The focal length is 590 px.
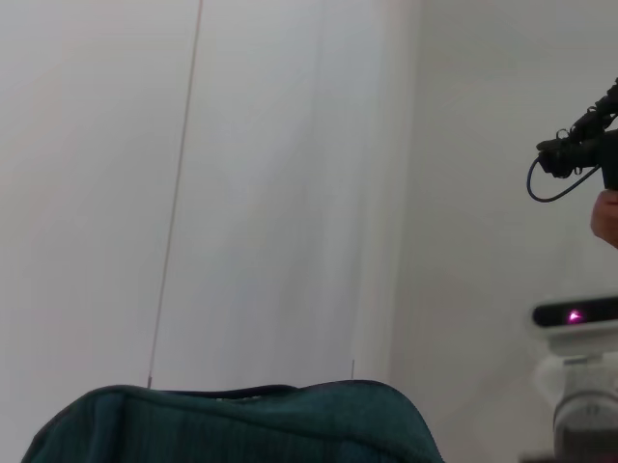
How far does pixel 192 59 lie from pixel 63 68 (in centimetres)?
20.9

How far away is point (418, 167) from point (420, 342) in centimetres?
50.6

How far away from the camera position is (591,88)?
157.3 centimetres

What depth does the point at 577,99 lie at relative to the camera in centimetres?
158.2

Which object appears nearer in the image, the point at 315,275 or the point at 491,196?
the point at 315,275

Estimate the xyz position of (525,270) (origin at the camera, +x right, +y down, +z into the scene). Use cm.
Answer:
(59.2, 9.7, 157.1)

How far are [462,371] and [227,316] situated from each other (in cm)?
98.3

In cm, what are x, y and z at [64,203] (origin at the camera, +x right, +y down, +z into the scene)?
(-21.6, -2.8, 53.8)

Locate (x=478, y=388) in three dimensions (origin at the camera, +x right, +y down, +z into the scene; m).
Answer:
(0.469, 0.412, 1.578)

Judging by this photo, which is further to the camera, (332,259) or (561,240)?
(561,240)

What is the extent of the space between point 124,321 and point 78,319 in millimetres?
65

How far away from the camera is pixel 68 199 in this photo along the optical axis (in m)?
0.54

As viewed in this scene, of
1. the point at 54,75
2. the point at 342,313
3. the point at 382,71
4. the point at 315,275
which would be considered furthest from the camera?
the point at 382,71

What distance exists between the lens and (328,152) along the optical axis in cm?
113.6

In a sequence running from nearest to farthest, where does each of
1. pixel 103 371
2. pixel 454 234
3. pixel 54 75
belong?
pixel 54 75 < pixel 103 371 < pixel 454 234

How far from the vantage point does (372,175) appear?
141.1 cm

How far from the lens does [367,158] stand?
4.499 feet

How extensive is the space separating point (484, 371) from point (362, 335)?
398mm

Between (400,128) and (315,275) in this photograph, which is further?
(400,128)

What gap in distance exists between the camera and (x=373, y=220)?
4.722 feet

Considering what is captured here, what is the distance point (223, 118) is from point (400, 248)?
1021 mm

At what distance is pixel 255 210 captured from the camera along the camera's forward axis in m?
0.87

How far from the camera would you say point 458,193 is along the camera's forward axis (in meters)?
1.67
